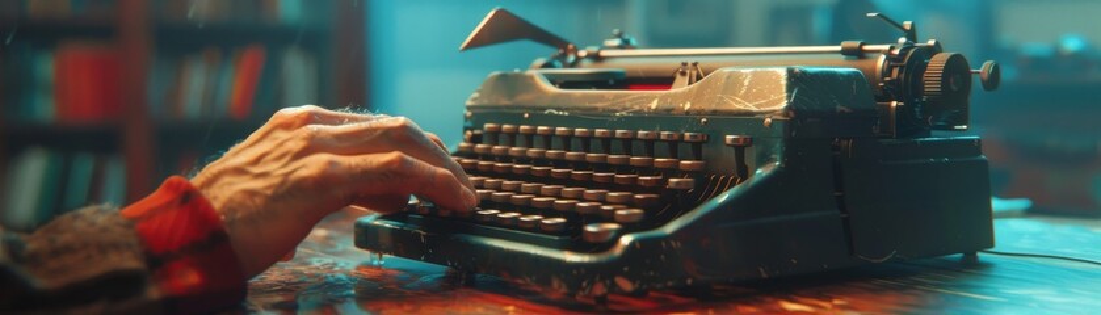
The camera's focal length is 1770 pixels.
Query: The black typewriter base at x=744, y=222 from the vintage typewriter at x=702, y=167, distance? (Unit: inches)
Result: 2.0
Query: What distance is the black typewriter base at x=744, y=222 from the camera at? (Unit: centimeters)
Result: 95.9
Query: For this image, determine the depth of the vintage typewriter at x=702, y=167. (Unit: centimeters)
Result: 99.4
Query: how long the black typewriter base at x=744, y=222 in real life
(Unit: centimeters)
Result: 35.8
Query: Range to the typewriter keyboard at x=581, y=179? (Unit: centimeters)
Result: 102.2
